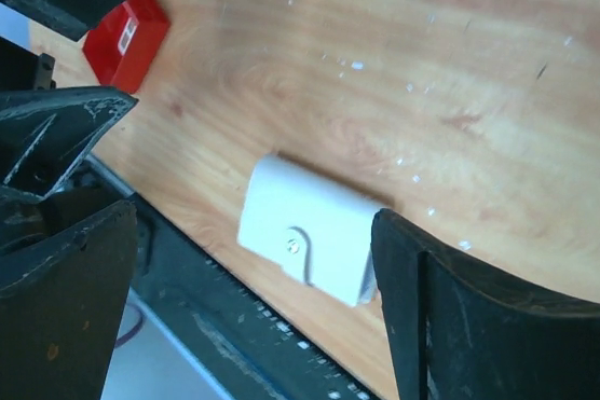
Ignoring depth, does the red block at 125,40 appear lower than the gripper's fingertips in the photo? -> no
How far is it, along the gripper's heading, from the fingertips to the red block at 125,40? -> 286 mm
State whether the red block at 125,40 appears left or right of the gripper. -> left
